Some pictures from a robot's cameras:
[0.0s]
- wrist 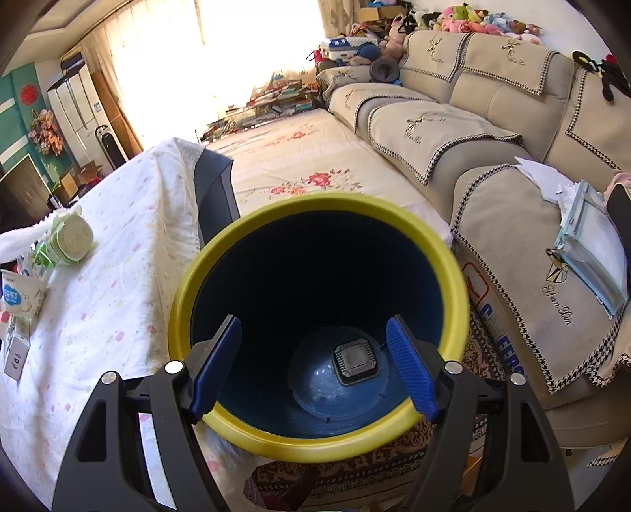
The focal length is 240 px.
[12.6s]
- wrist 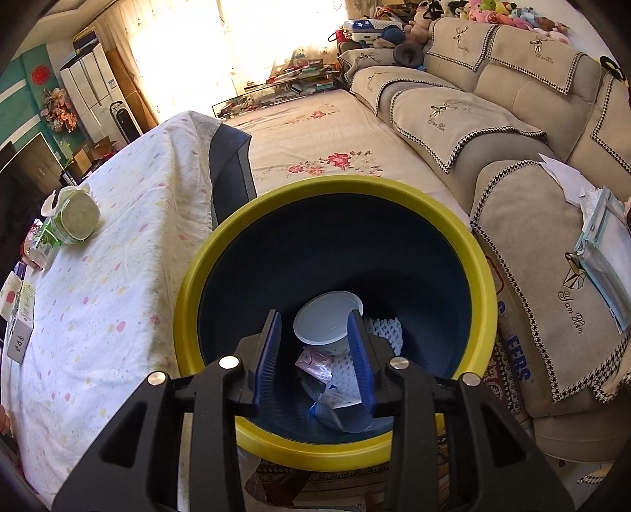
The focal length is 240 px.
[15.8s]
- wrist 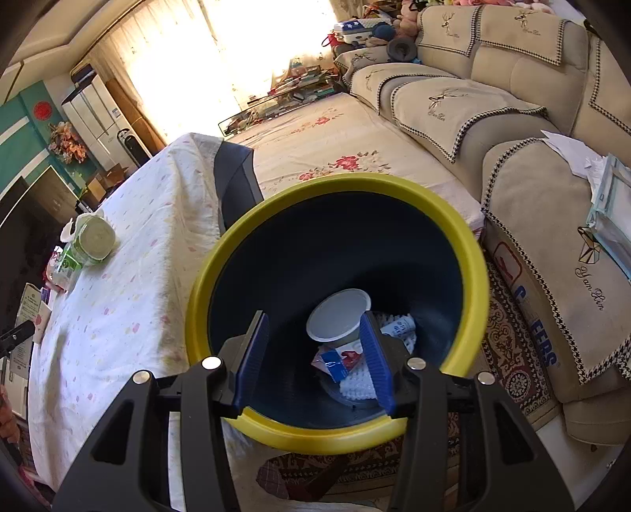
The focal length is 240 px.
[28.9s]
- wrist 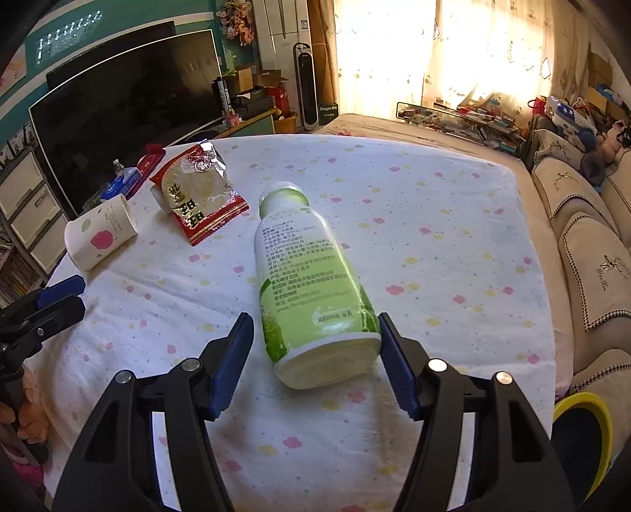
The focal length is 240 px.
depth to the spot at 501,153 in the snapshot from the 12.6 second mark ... 21 inches.
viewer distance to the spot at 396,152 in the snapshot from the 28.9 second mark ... 10 inches.
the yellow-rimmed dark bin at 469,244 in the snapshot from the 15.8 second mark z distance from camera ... 5 inches.
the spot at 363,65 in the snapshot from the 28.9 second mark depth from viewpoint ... 75 inches.
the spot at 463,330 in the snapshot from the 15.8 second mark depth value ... 4 inches.
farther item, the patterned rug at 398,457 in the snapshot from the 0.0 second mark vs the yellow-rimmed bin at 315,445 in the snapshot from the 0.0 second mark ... The patterned rug.
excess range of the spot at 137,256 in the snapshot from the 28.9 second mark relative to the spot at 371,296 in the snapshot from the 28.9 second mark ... 2 inches.
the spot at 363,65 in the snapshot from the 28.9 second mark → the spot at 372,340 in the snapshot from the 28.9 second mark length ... 109 inches.
